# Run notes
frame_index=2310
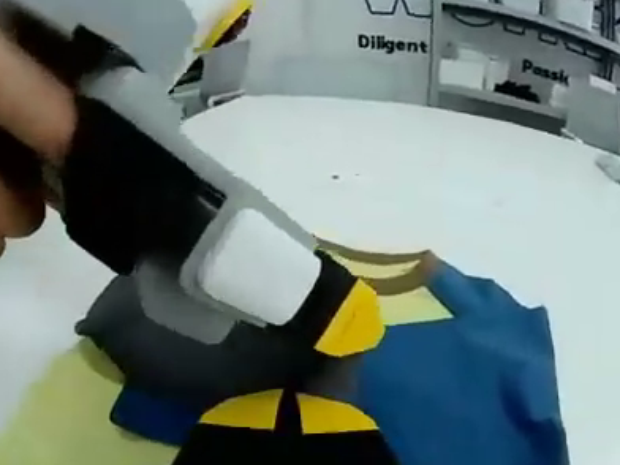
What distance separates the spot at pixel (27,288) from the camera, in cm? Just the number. 26.1
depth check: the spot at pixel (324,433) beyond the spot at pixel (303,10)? no
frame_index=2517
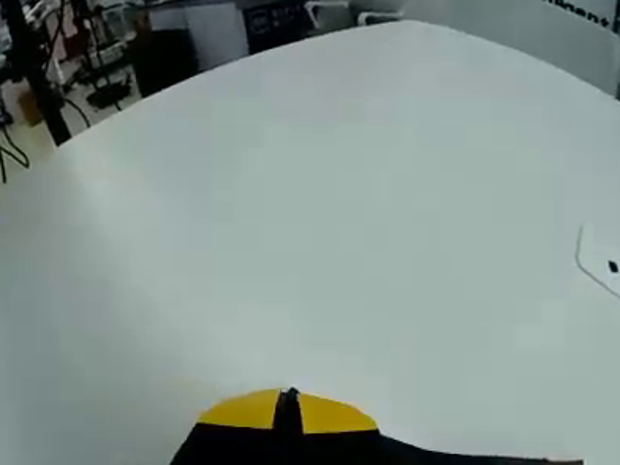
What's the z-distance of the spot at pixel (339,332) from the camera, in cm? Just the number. 14.3
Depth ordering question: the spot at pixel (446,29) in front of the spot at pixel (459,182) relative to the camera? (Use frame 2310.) no
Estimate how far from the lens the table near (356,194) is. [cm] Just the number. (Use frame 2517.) 20.8
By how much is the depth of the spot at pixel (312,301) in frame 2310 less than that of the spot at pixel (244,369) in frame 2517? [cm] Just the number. 3.8
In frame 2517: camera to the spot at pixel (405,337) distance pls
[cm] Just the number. 14.0
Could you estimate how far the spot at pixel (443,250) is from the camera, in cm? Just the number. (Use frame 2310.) 31.5
